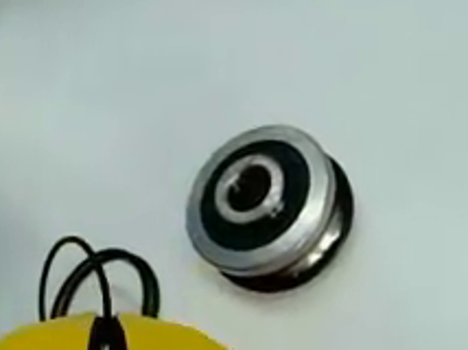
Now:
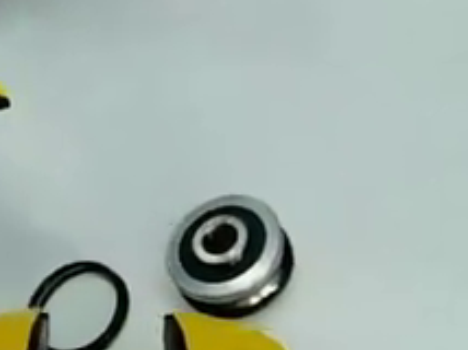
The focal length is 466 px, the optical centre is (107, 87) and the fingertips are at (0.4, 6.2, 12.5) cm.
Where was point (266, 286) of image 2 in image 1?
[324, 236]
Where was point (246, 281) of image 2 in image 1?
[294, 235]
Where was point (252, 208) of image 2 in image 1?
[282, 139]
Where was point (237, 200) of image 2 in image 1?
[261, 133]
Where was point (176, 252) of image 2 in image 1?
[197, 218]
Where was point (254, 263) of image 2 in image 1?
[301, 209]
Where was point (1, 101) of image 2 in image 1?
out of view
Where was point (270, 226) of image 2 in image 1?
[310, 156]
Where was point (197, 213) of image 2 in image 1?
[216, 161]
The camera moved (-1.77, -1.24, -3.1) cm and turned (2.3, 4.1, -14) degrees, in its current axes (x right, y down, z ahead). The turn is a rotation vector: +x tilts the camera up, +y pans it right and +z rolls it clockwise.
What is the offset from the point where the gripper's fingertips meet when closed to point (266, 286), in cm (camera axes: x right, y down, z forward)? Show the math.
Same point in image 1: (324, 236)
Lens distortion: too large to triangulate
Depth by eye ~ 13.6 cm
Right of the camera ~ 5.2 cm
Down from the camera ~ 6.5 cm
From the fingertips = (right, down, depth) - fingertips = (5.2, 6.5, 13.6) - (0.4, 6.2, 12.5) = (4.8, 0.3, 1.1) cm
Between the fingers? maybe
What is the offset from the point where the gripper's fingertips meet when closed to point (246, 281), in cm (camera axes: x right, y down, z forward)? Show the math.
Same point in image 1: (294, 235)
Lens distortion: too large to triangulate
Depth by eye ~ 13.5 cm
Right of the camera ~ 4.4 cm
Down from the camera ~ 6.2 cm
From the fingertips = (right, down, depth) - fingertips = (4.4, 6.2, 13.5) - (0.4, 6.2, 12.5) = (4.0, 0.0, 1.0) cm
Between the fingers? maybe
